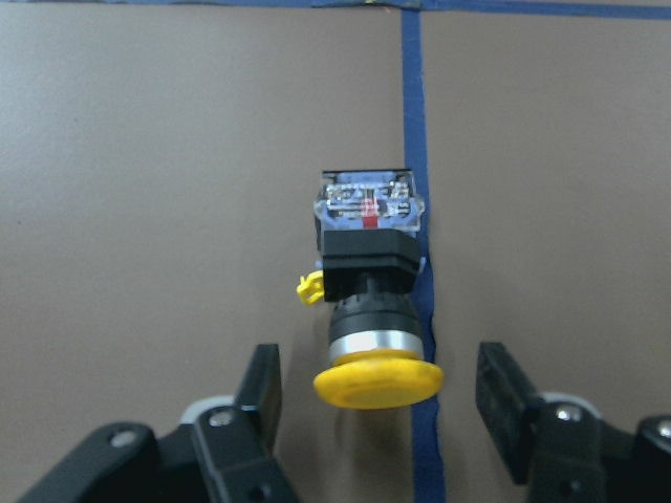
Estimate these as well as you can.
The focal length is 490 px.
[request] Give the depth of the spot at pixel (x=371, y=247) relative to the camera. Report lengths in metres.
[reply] 0.155 m.
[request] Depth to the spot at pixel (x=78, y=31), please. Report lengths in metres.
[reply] 0.238 m.
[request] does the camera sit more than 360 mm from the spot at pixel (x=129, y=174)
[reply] No.
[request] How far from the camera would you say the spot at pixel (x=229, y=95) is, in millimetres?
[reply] 222 mm.
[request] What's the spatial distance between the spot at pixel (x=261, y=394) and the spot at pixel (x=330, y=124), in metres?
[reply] 0.130 m.
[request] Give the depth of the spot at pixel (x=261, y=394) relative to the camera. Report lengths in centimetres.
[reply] 12.6 cm.
